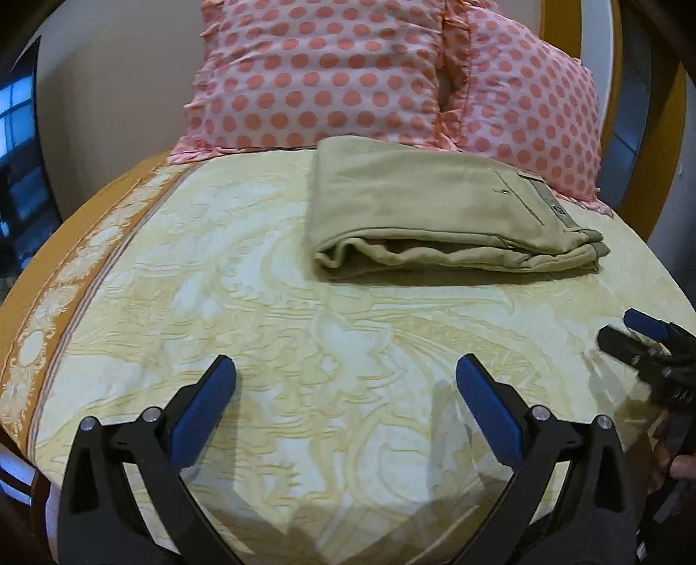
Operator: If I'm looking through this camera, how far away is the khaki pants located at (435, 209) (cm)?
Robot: Roughly 18.6 cm.
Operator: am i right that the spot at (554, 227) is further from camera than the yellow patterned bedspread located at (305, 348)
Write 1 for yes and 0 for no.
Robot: 1
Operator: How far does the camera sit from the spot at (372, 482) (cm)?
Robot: Roughly 8.5 cm.
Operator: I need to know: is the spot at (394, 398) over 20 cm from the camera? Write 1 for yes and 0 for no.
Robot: 0
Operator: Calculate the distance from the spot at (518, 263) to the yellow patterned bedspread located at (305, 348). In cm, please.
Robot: Roughly 16.1 cm.
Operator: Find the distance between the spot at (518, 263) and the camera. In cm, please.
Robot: Roughly 17.0 cm.
